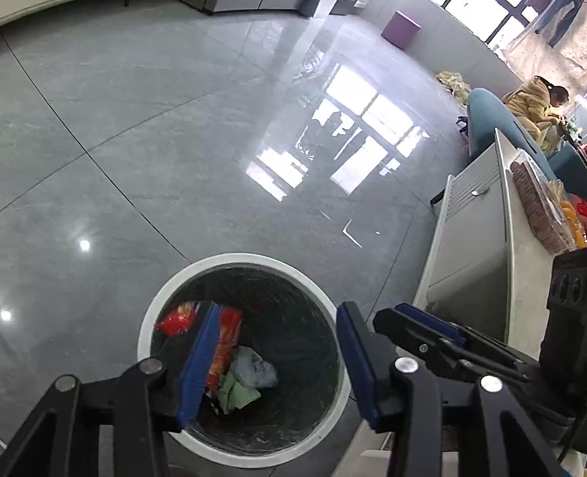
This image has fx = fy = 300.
Q1. Which is closer to the camera if you compare the surface at column 256, row 340 and the surface at column 434, row 41?
A1. the surface at column 256, row 340

Q2. Range to the surface at column 376, row 215? (Unit: cm) A rough figure will do. Don't use digits.
A2. ninety-six centimetres

Q3. What distance separates the surface at column 123, row 217 from the camera? (Unit: cm) A rough figure will do. Don't use digits.
A3. fifty-eight centimetres

Q4. Could you tell me how far apart the surface at column 256, row 340 and the surface at column 376, row 215 really are? (Unit: cm) A rough figure will do. Don't use digits.
A4. sixty-six centimetres

Q5. In this image, which is closer: the surface at column 464, row 41 or the surface at column 279, row 228?
A5. the surface at column 279, row 228

Q6. How far off is the surface at column 297, row 297 from whoever took this picture? (Unit: cm) A rough figure will do. Don't use digits.
A6. thirty-six centimetres

Q7. Find the distance between the surface at column 279, row 228 and the surface at column 297, row 297. (Unit: cm) A rough figure will do. Don't use digits.
A7. forty-one centimetres

